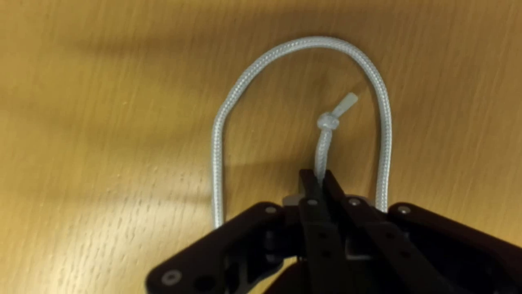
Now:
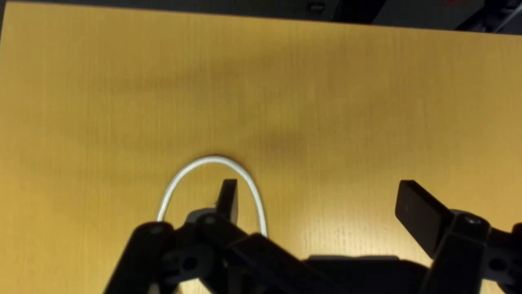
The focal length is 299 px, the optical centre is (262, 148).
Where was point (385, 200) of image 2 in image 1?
out of view
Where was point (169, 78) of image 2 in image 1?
out of view
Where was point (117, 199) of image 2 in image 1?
[147, 63]
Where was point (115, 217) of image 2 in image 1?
[137, 93]
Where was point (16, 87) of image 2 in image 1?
out of view
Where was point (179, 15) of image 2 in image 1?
out of view
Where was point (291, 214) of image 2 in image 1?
[427, 163]
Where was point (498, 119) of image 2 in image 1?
out of view
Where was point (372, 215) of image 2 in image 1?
out of view
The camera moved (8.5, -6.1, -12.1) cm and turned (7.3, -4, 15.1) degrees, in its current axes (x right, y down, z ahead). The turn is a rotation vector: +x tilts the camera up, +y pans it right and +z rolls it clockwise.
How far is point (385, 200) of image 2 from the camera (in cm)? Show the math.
In image 1: out of view, so can't triangulate
Estimated depth ≈ 28.9 cm
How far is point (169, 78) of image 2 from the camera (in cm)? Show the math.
In image 1: out of view, so can't triangulate
Estimated depth ≈ 31.2 cm
